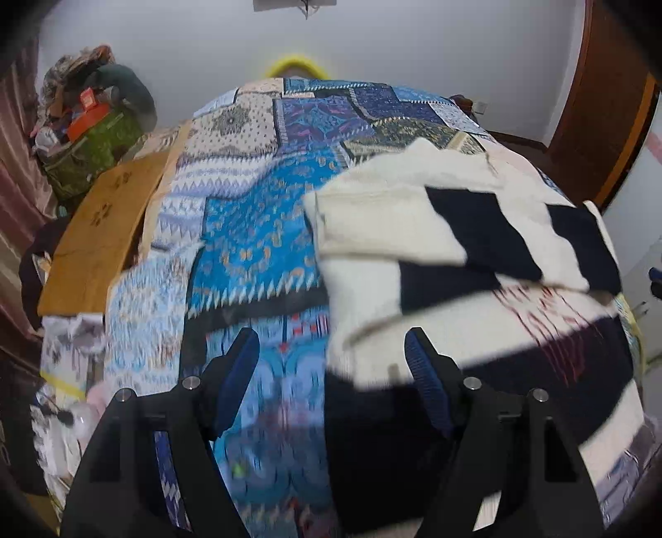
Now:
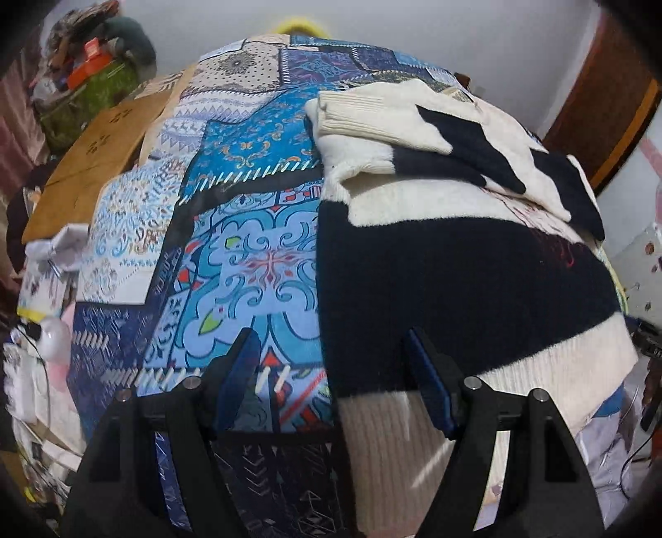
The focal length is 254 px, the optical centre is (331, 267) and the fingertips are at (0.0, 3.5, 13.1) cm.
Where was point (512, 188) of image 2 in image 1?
[527, 278]
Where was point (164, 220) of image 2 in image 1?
[177, 334]
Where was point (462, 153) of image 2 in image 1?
[476, 256]
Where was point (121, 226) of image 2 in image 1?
[135, 339]
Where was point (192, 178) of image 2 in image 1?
[197, 285]
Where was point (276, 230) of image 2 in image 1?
[286, 378]
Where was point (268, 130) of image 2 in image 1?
[267, 231]
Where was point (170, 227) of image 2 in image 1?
[183, 344]
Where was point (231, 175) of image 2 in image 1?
[234, 293]
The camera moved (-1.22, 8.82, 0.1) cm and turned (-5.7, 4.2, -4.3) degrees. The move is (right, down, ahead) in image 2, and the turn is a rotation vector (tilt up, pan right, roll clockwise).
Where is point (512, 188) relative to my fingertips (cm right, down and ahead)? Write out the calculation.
Match in image 1: (527, 278)
Lens distortion: too large to triangulate
Depth ≈ 20.3 cm
Right of the camera ≈ 18.5 cm
Down from the camera ≈ -8.0 cm
Offset = (right, down, depth) − fingertips = (18.5, -8.0, 20.3) − (0.0, 3.5, 13.1) = (18.5, -11.5, 7.2) cm
Between the fingers? no
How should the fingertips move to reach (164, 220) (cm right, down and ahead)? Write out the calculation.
Match in image 1: (177, 334)
Lens distortion: too large to triangulate
Depth ≈ 23.0 cm
Right of the camera ≈ -18.1 cm
Down from the camera ≈ -5.1 cm
Offset = (right, down, depth) − fingertips = (-18.1, -5.1, 23.0) − (0.0, 3.5, 13.1) = (-18.1, -8.6, 9.9) cm
Between the fingers? no
